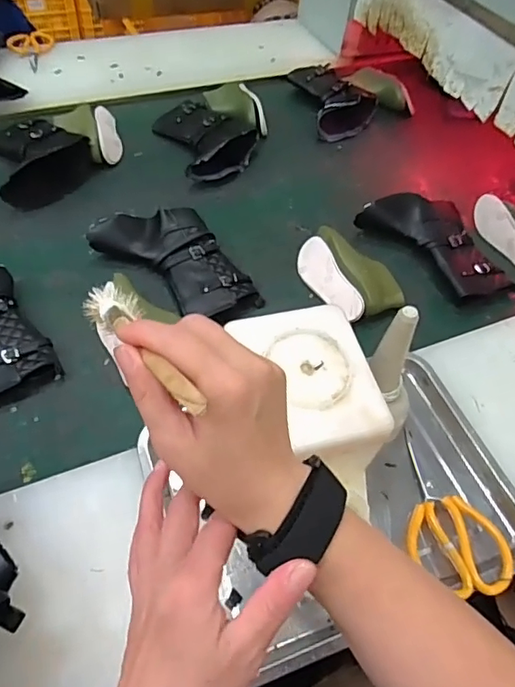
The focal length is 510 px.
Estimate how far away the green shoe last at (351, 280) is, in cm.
82.9
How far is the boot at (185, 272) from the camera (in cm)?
83.1
